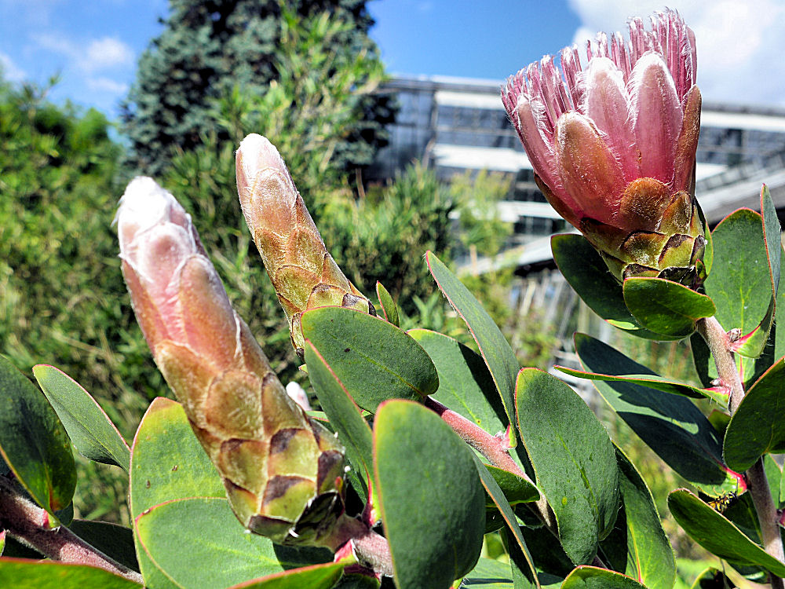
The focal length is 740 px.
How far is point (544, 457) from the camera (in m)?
0.22
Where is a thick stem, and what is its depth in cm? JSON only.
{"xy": [493, 455], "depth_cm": 24.1}
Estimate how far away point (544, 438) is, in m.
0.21
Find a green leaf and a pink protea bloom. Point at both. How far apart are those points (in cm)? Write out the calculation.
Green leaf: at (569, 461), depth ≈ 22.1 cm
Pink protea bloom: at (619, 144), depth ≈ 24.0 cm
Difference across the image ≈ 10.1 cm
Depth difference = 24.0 - 22.1 = 1.9 cm
Distance = sqrt(difference across the image^2 + depth difference^2) = sqrt(10.1^2 + 1.9^2) = 10.3 cm
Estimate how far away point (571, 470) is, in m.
0.22
